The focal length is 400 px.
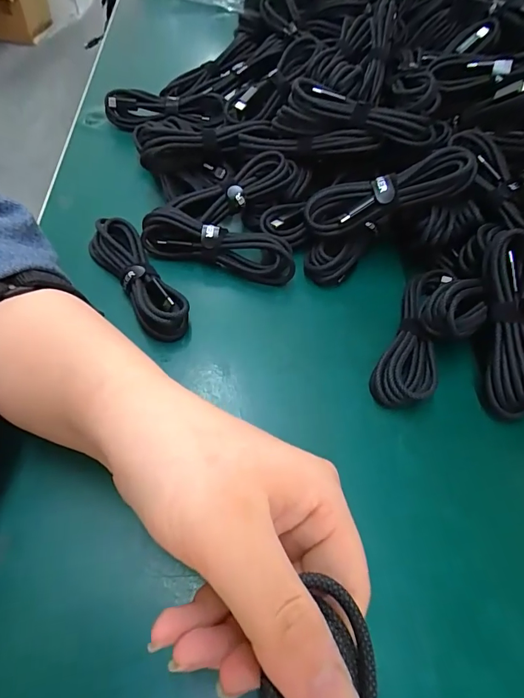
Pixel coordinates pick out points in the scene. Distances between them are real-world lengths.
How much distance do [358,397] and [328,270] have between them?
97 millimetres

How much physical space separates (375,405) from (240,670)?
0.544 ft

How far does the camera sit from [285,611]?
0.333ft

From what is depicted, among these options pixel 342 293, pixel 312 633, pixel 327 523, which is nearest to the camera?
pixel 312 633

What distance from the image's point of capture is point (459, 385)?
26.3cm

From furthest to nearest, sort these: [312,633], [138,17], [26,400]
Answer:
[138,17] > [26,400] > [312,633]

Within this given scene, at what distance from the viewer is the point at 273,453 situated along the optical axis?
0.136 m

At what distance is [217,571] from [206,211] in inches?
10.20

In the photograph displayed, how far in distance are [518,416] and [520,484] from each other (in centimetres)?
4.1

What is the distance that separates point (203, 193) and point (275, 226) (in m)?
0.061

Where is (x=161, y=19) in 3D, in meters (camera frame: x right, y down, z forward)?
(-0.152, -0.501, 0.615)

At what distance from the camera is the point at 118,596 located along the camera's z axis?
21.4cm

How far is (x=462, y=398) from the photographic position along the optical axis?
0.261m

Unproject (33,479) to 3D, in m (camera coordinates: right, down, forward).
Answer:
(-0.126, 0.072, 0.223)

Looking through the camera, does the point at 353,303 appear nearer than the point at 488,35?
Yes

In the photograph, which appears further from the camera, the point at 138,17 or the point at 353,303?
the point at 138,17

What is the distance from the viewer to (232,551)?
4.32 inches

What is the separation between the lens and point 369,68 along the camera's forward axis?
0.344 meters

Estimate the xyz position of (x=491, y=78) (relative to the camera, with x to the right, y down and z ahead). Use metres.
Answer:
(0.176, -0.208, 0.310)

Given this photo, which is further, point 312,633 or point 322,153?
point 322,153

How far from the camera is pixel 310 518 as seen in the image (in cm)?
13.4

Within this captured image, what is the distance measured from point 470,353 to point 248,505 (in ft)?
0.697

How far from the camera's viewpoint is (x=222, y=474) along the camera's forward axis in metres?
0.123
